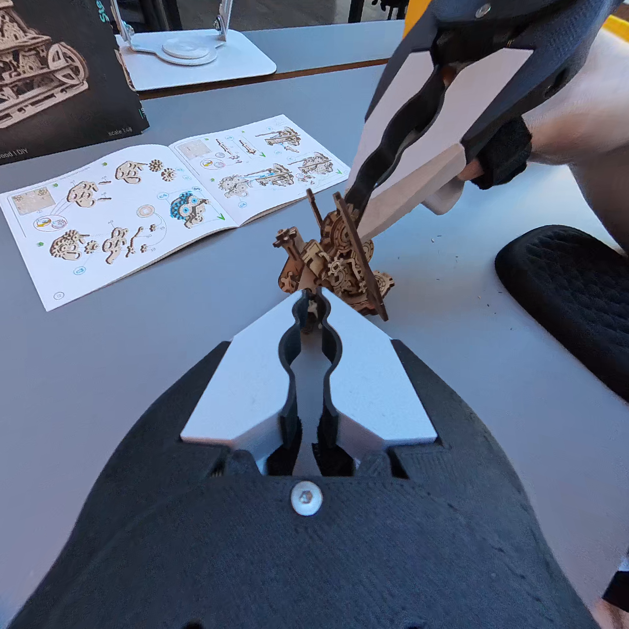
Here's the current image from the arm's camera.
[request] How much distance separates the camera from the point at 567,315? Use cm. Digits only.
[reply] 21.3
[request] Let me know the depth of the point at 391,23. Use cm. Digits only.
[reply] 57.4
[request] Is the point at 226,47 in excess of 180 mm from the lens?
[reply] Yes.
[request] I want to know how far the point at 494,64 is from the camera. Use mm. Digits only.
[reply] 115
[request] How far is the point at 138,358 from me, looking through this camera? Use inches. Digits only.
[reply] 6.9
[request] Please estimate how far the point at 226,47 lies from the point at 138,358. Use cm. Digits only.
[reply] 50.8
